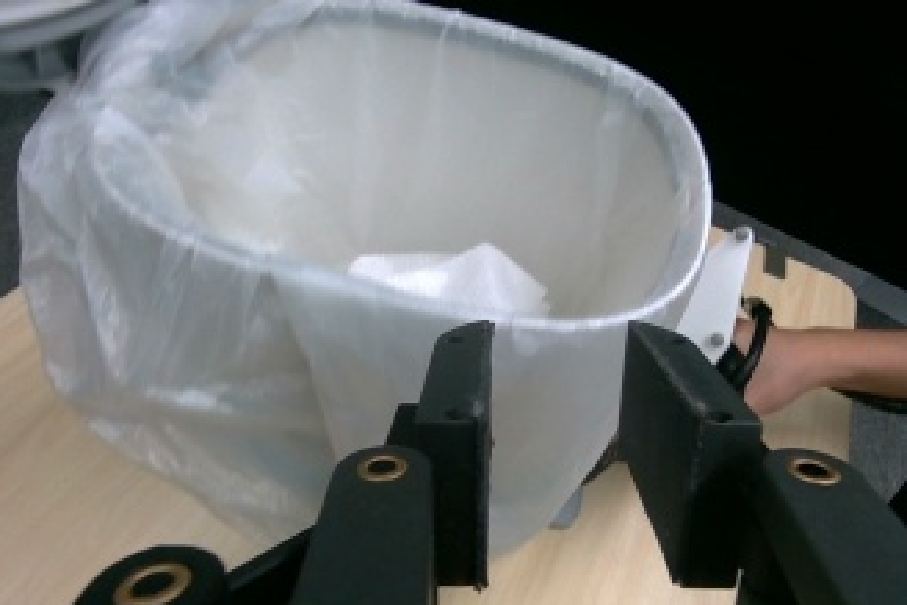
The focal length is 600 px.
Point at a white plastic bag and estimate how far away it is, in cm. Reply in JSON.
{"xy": [275, 142], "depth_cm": 27.9}
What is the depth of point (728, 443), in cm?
7.5
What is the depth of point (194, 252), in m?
0.161
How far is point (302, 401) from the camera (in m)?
0.186
